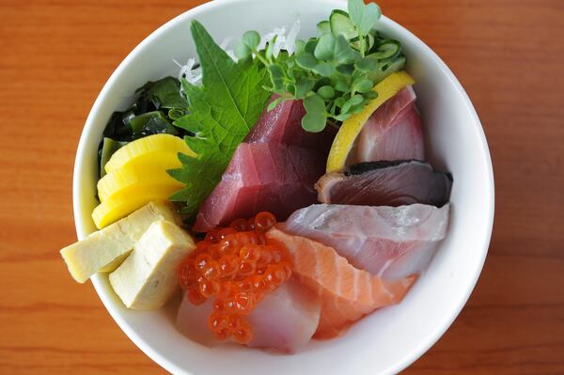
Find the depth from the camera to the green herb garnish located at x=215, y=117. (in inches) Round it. Maybe 14 inches.
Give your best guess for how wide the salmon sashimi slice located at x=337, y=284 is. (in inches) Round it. Maybe 1 inch.
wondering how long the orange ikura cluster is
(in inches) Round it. It's 2 inches long.
